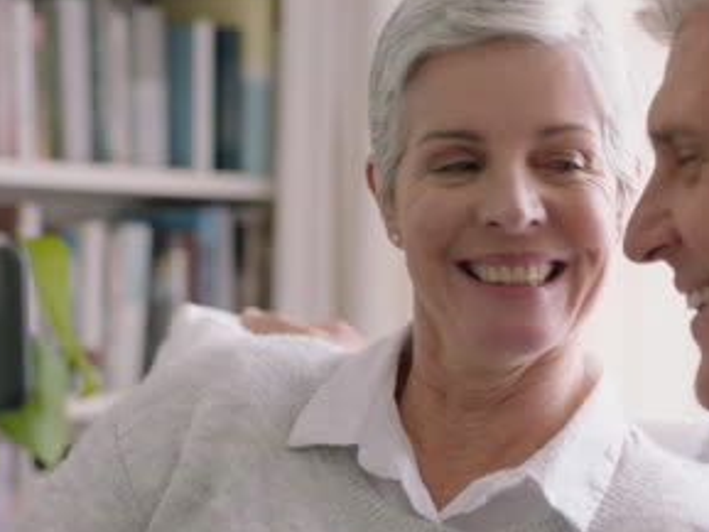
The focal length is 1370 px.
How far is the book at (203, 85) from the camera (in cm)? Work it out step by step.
Edge pixels: (203, 17), (202, 170)
Real size ~ 34.0 cm
Size in the image = sqrt((203 - 202)**2 + (170 - 17)**2) = 153 px
Distance = focal length * real size / size in the image = 1370 * 34.0 / 153 = 304.4 cm
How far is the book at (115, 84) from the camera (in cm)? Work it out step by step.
Edge pixels: (117, 6), (117, 163)
Real size ~ 33.7 cm
Size in the image = 163 - 6 = 157 px
Distance = focal length * real size / size in the image = 1370 * 33.7 / 157 = 294.1 cm
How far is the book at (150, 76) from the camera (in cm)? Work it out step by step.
Edge pixels: (147, 6), (151, 166)
Real size ~ 35.0 cm
Size in the image = sqrt((151 - 147)**2 + (166 - 6)**2) = 160 px
Distance = focal length * real size / size in the image = 1370 * 35.0 / 160 = 299.7 cm
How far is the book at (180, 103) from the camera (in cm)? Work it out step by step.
Edge pixels: (178, 22), (178, 167)
Real size ~ 32.1 cm
Size in the image = 167 - 22 = 145 px
Distance = focal length * real size / size in the image = 1370 * 32.1 / 145 = 303.3 cm
